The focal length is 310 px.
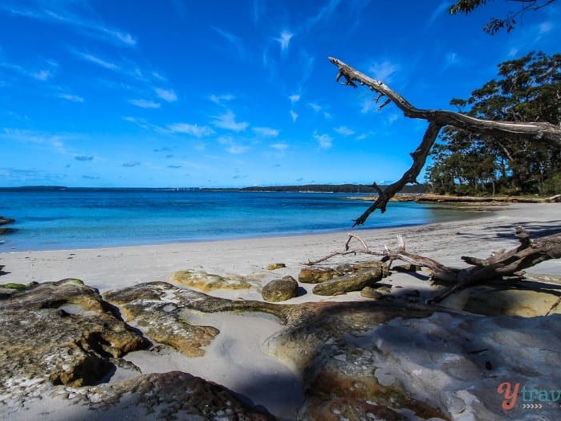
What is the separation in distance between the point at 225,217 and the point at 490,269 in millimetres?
23544

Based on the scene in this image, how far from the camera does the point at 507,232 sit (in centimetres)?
1160

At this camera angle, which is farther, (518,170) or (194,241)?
(518,170)

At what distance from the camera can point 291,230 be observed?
58.4ft

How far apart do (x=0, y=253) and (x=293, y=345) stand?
11489mm

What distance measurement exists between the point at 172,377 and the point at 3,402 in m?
0.96

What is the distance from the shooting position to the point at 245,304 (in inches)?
148

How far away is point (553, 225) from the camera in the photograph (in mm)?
13087

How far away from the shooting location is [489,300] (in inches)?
146

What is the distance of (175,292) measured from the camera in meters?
4.25

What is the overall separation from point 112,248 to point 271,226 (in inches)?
431

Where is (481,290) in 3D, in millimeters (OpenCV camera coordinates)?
(2525, 1011, 3970)

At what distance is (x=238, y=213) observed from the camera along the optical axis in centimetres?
3162

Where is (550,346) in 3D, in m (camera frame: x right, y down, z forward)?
(1.97, 1.00, 2.32)

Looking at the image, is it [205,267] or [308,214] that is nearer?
[205,267]

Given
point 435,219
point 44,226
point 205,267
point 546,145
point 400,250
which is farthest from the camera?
point 435,219

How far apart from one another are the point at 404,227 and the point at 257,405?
16480 millimetres

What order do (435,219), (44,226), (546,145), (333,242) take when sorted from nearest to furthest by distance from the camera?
(546,145)
(333,242)
(44,226)
(435,219)

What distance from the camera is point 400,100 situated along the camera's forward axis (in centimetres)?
399

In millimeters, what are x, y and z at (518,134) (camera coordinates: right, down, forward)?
(2675, -851, 3557)

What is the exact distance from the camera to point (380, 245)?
1070cm

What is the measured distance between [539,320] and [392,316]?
1187 mm

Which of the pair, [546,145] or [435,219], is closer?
[546,145]
